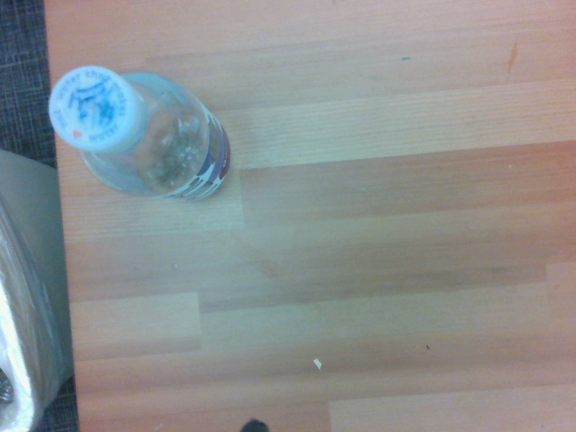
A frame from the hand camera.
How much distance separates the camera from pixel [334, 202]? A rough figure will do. about 0.44 metres
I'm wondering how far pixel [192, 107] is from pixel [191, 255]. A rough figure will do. about 0.16 metres
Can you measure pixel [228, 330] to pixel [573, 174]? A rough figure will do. about 0.28 metres
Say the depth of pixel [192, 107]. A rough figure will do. about 0.32 metres
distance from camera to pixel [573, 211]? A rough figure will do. about 0.44 metres
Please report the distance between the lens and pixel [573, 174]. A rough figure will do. about 0.44 metres
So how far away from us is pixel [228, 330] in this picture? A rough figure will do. about 0.45 metres
